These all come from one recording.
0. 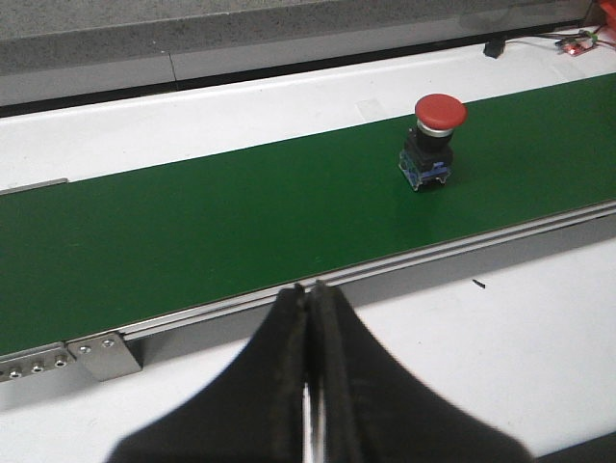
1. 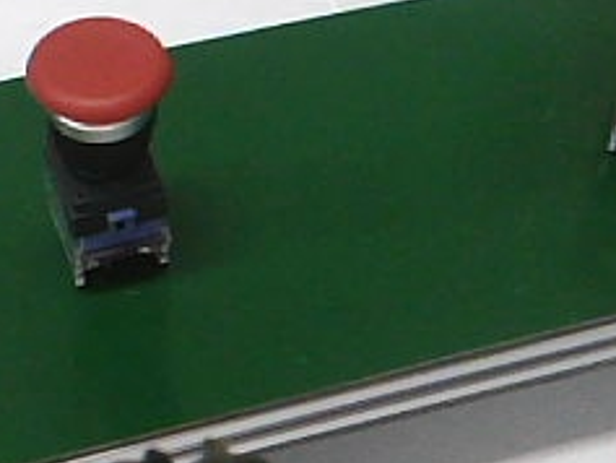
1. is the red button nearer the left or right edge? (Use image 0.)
Right
